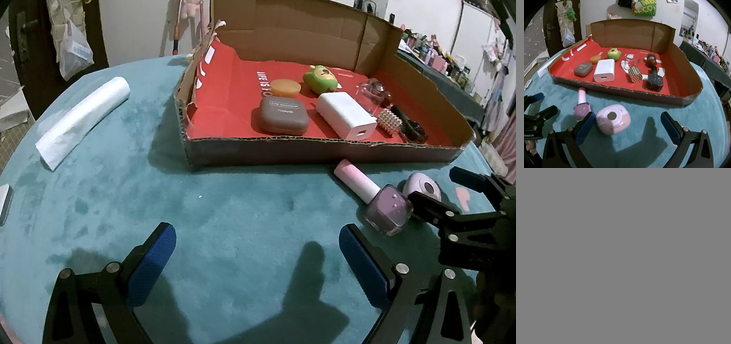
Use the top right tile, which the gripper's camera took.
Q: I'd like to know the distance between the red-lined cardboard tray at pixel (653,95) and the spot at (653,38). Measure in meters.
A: 0.266 m.
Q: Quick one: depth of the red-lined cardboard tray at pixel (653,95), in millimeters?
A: 114 mm.
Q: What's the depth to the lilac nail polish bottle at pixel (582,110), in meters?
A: 0.111 m.
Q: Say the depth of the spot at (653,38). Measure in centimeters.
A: 25.9 cm.
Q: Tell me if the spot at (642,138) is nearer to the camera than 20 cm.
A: Yep.
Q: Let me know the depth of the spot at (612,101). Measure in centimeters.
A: 14.6 cm.
